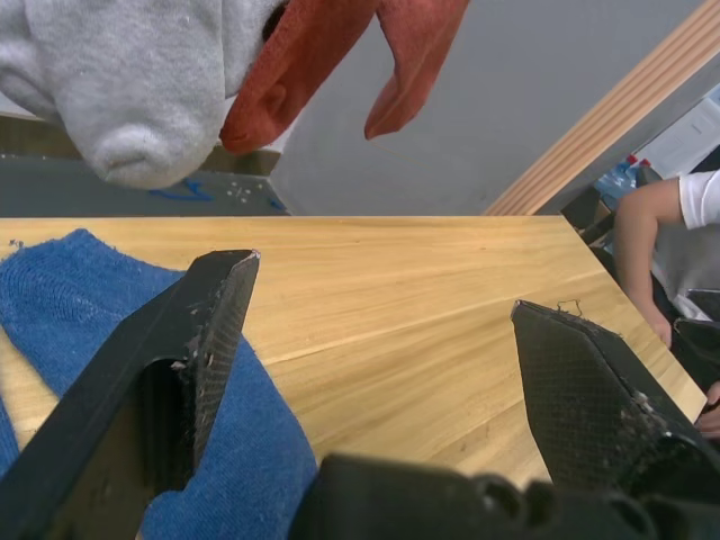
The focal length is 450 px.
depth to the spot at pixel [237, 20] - 18.1 cm
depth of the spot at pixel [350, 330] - 31.4 cm
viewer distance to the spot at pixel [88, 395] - 5.8 cm
